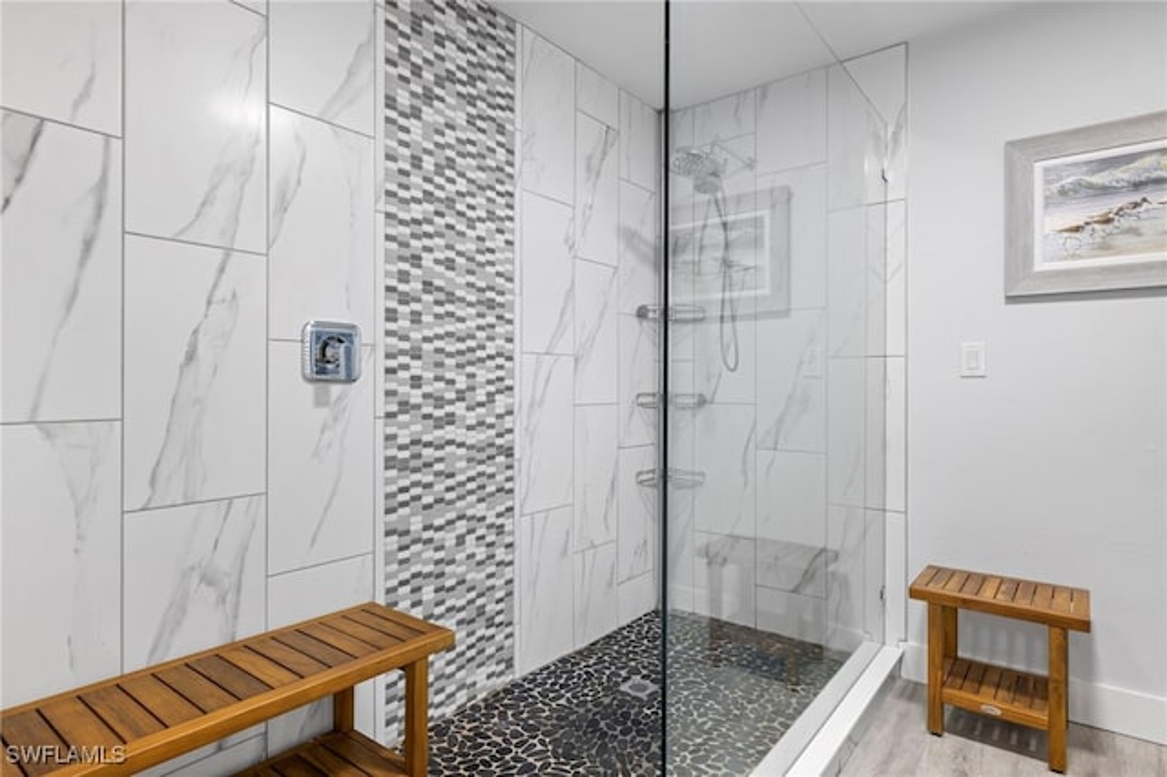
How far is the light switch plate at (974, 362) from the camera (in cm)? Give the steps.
Endpoints: (973, 341), (973, 378)
Real span ≈ 13.8 cm
Span in the image = 378 − 341 = 37 px
Focal length ≈ 630 px
Distance = focal length × real span / span in the image = 630 × 13.8 / 37 = 235.0 cm
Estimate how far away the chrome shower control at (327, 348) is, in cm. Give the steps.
Endpoints: (331, 321), (331, 383)
Real span ≈ 17.4 cm
Span in the image = 383 − 321 = 62 px
Distance = focal length × real span / span in the image = 630 × 17.4 / 62 = 176.8 cm
